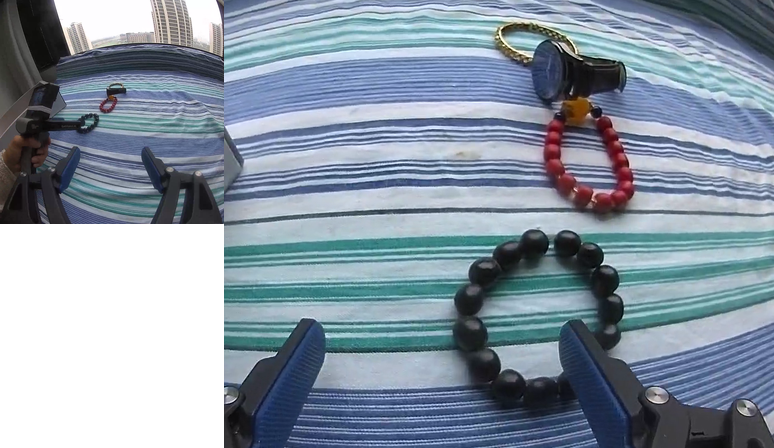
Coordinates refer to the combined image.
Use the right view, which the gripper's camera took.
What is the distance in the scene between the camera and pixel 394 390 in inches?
4.48

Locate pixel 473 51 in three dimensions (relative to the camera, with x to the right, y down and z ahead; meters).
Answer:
(-0.015, -0.124, 0.228)

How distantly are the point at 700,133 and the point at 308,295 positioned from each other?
281 millimetres

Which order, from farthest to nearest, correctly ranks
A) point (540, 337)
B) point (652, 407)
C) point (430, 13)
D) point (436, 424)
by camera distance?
point (430, 13), point (540, 337), point (436, 424), point (652, 407)

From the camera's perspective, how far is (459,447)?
10.8 cm

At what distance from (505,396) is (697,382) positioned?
0.328 ft

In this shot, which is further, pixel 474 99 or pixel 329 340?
pixel 474 99

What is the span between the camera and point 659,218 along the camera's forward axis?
0.181 metres

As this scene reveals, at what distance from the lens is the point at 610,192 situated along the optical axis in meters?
0.182

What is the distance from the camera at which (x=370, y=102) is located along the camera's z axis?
184 millimetres

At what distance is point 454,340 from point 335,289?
0.173 feet

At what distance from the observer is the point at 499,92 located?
0.205 metres

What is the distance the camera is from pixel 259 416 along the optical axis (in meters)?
0.055

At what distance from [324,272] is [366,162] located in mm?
61

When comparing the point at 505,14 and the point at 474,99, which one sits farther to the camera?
the point at 505,14

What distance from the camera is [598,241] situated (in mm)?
165

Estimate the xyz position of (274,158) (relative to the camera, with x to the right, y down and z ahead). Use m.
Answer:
(-0.117, -0.036, 0.153)
